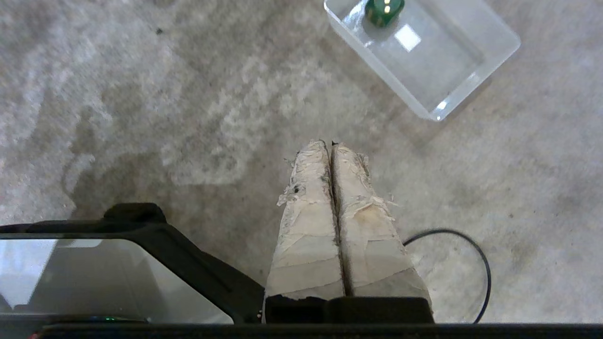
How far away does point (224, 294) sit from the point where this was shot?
38.7 cm
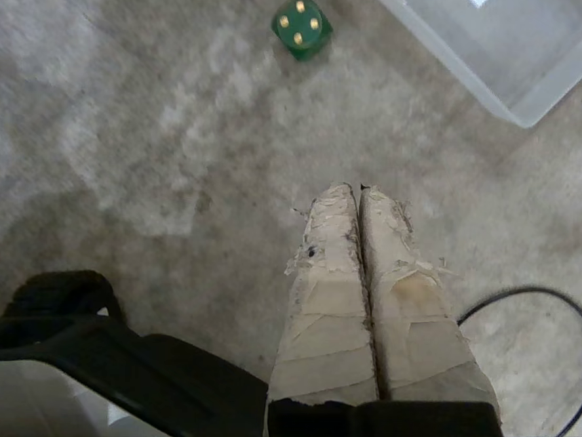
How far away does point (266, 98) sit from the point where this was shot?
49.7 cm
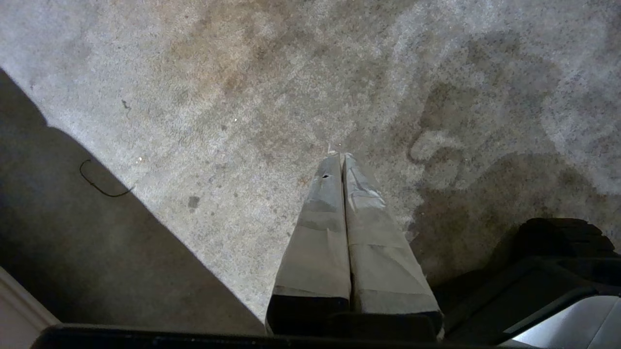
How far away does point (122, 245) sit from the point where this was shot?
55.8 cm
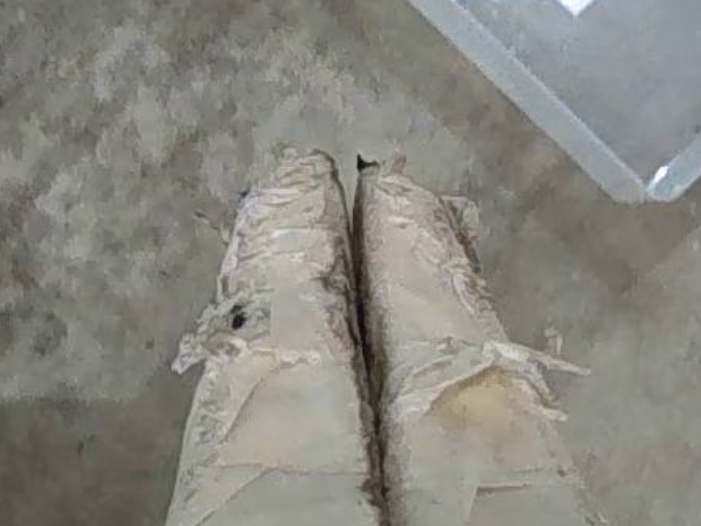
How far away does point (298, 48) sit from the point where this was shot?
64.5 cm
